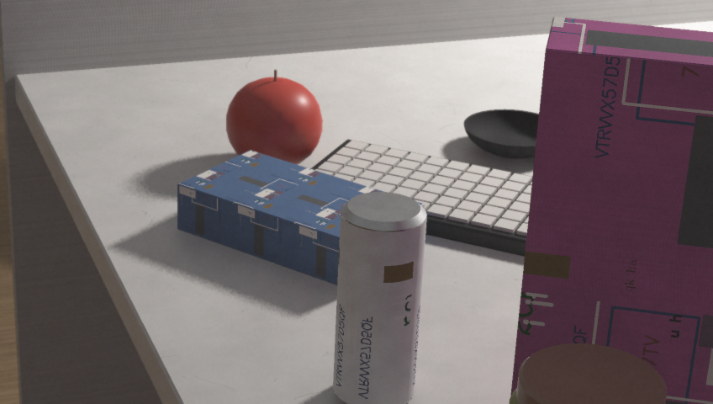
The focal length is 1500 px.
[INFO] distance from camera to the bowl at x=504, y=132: 1.40m
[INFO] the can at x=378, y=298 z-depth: 0.92m
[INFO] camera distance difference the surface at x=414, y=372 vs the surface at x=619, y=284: 0.14m
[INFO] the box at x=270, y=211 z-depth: 1.14m
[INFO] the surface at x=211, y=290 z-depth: 1.10m
